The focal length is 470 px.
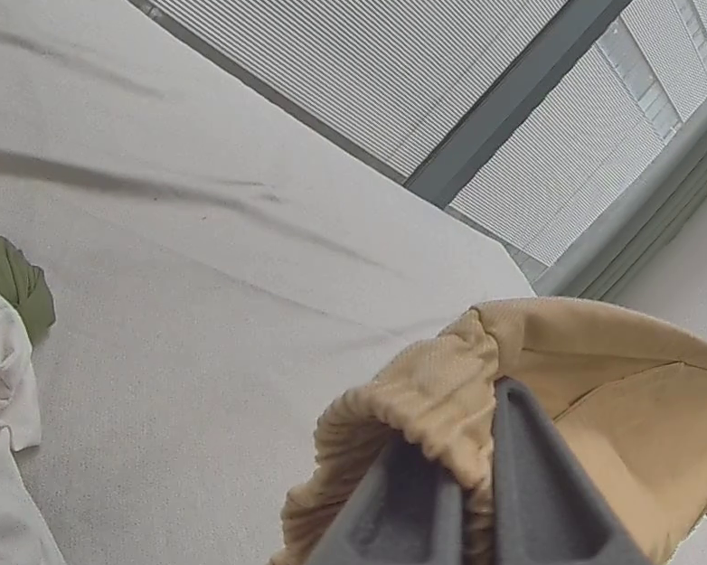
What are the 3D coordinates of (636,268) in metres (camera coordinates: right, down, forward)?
(1.251, -0.006, 1.880)

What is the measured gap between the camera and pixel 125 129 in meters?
0.586

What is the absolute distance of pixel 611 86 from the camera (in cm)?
135.9

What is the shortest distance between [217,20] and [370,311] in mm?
836

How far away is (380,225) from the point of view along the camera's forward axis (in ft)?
3.273

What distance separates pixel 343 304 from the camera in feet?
2.236

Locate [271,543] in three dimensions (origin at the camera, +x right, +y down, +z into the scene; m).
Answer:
(-0.069, 0.205, 0.368)

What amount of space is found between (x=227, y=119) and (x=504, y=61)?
95.6 centimetres

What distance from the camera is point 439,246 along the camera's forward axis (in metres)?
1.172

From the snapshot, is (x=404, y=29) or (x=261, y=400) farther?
(x=404, y=29)

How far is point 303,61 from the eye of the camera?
1.171 m

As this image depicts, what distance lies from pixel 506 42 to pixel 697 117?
0.938m

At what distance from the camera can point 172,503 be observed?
34.0 cm

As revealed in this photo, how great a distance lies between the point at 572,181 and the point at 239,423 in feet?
5.140

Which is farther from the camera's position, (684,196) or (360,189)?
(684,196)

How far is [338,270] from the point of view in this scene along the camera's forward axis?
28.99 inches

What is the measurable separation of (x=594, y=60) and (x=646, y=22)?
266 mm

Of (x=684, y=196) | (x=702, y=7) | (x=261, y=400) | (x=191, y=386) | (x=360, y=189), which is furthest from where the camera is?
(x=684, y=196)

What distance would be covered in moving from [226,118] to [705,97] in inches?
73.59

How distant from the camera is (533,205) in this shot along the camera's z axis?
1.636 meters

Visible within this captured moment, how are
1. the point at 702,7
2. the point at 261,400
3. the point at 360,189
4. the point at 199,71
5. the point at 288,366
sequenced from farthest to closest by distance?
1. the point at 702,7
2. the point at 360,189
3. the point at 199,71
4. the point at 288,366
5. the point at 261,400

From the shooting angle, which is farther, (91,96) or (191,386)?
(91,96)

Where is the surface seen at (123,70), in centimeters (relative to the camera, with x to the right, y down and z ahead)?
(-38.0, -30.7, 67.5)
